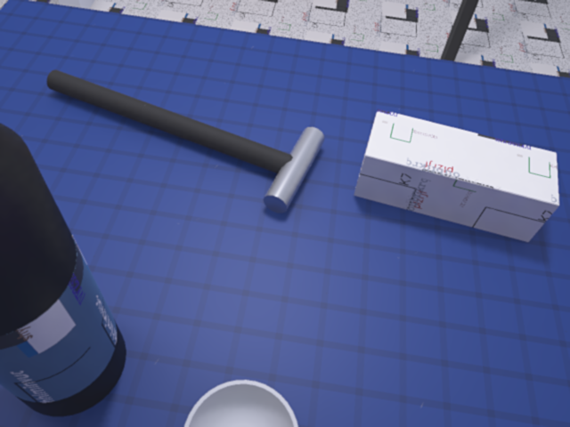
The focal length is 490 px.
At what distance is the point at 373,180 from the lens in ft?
1.671

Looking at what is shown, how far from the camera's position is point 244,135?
58.0cm

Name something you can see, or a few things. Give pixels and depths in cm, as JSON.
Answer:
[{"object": "hammer", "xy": [205, 135], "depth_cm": 54.5}, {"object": "box", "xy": [459, 175], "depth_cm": 47.7}]

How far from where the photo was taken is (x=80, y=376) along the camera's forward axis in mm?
345

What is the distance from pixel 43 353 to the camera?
296mm

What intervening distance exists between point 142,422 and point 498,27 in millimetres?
1951

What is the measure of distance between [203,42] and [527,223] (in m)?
0.471

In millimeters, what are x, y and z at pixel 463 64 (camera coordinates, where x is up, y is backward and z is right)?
(209, -691, 250)

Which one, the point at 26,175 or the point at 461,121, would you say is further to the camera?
the point at 461,121

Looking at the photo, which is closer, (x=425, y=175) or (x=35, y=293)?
(x=35, y=293)

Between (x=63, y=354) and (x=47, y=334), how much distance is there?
0.106 ft

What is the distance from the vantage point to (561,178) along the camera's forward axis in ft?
1.882

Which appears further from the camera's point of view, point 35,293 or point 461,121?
point 461,121

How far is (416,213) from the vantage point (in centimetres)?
52.9

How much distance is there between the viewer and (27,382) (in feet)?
1.045

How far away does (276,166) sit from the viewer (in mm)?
530

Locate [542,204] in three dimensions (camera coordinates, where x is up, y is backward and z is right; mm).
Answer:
(9, -469, 245)

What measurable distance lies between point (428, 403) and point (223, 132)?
338 mm
